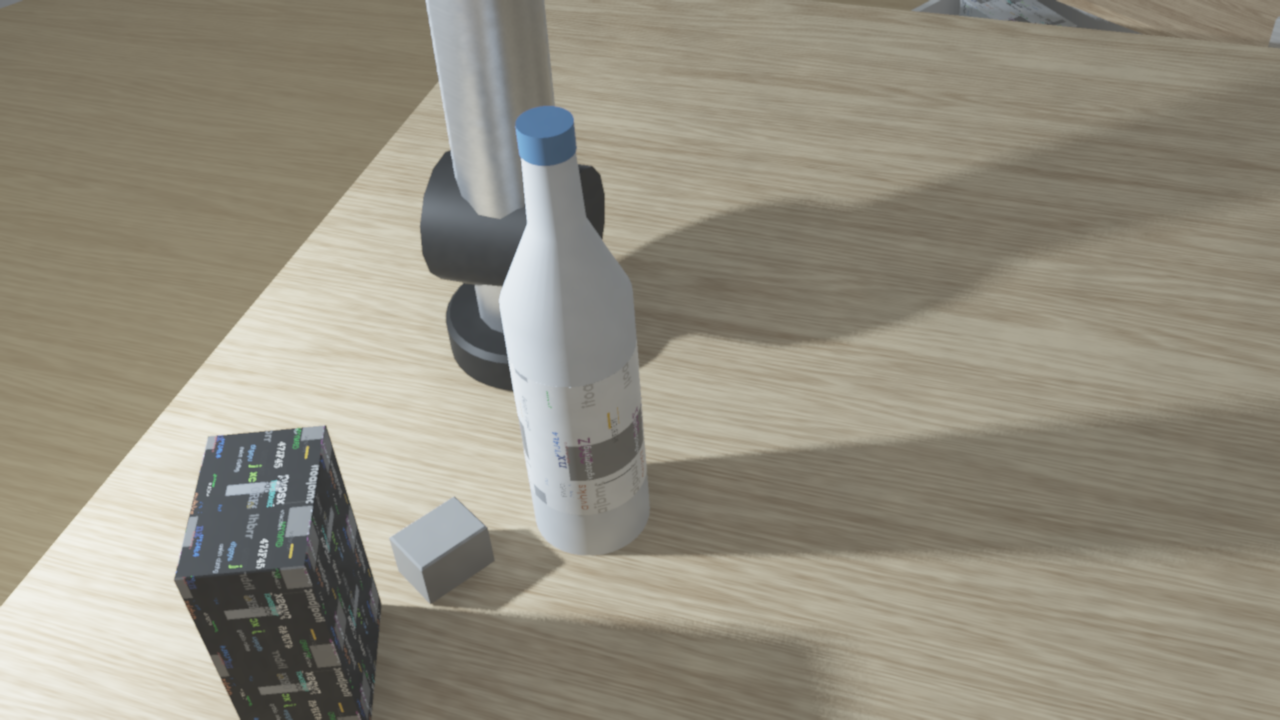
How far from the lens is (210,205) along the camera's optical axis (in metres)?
2.32

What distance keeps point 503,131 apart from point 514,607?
0.30m

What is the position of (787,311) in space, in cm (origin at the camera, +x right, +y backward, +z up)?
(11.4, -100.9, 3.7)

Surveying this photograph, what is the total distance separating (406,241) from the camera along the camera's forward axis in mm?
1103

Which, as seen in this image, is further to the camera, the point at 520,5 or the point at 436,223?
the point at 436,223

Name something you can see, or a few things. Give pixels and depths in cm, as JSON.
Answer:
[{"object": "box", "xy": [281, 578], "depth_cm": 64.7}]

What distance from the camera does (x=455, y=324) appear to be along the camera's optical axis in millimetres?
966

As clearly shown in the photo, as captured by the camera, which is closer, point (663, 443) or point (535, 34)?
point (535, 34)

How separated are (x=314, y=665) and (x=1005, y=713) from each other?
0.38 meters

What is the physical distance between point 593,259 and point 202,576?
0.26 m

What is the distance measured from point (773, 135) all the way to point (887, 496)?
1.444ft

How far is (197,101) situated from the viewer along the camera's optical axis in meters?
2.59

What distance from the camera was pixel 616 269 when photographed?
28.77 inches

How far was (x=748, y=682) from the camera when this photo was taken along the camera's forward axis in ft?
2.51

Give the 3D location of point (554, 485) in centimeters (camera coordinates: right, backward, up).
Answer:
(-5.2, -80.3, -7.7)

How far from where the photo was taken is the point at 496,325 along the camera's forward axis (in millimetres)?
954

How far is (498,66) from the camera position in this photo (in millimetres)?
809

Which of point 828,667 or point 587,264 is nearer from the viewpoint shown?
point 587,264
